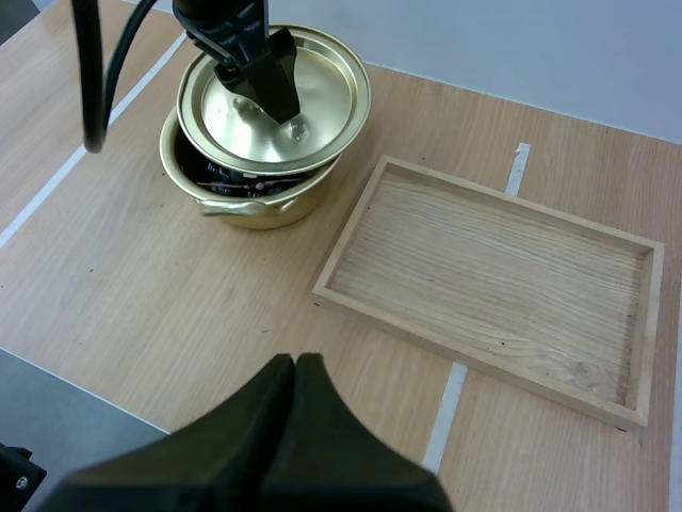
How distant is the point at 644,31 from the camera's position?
35.8cm

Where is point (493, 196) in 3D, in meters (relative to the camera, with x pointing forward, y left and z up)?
(0.379, -0.136, 0.058)

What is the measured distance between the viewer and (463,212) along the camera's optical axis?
38.9 cm

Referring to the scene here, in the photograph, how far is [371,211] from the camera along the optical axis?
1.290ft

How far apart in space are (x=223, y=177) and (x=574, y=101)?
0.375 m

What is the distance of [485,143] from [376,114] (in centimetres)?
12.3

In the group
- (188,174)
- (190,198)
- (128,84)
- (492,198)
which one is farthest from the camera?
(128,84)

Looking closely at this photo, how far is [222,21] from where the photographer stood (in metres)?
0.239

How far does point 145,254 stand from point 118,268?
0.027 m

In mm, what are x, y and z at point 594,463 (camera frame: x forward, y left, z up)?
(298, -181, -148)

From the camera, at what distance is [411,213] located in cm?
39.0

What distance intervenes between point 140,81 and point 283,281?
1.098ft

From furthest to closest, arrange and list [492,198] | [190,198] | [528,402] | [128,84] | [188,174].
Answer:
[128,84] > [190,198] > [492,198] > [188,174] > [528,402]

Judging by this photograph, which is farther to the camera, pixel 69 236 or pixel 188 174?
pixel 69 236

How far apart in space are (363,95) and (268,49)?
0.384 feet

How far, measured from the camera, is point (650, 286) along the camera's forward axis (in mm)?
336

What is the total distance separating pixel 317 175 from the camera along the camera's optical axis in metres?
0.337

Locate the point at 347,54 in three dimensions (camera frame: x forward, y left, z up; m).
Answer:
(0.364, -0.002, 0.182)

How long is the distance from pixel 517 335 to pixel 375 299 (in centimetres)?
11.9

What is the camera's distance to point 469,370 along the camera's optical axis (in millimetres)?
331

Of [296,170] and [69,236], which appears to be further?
[69,236]

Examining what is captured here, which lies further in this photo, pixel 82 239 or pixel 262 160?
pixel 82 239

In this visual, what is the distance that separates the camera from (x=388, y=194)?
0.402 metres
